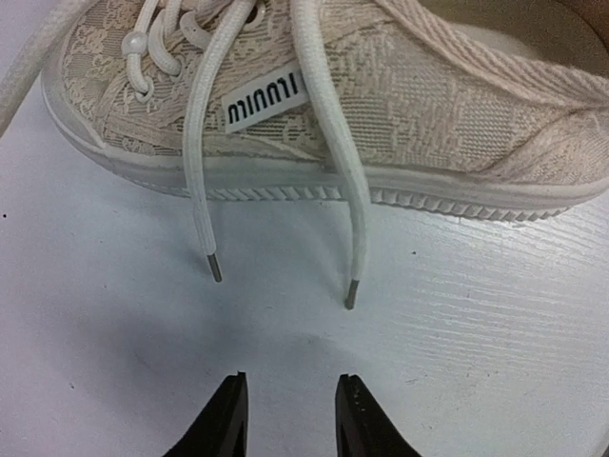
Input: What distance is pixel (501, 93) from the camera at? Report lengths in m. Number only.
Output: 0.049
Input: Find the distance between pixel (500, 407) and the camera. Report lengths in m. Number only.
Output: 0.109
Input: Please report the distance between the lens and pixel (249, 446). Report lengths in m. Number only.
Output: 0.137
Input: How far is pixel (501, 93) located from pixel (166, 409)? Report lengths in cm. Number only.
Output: 19.6
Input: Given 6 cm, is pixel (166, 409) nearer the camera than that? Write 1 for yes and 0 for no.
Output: 0
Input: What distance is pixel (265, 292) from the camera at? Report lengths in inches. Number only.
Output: 5.3
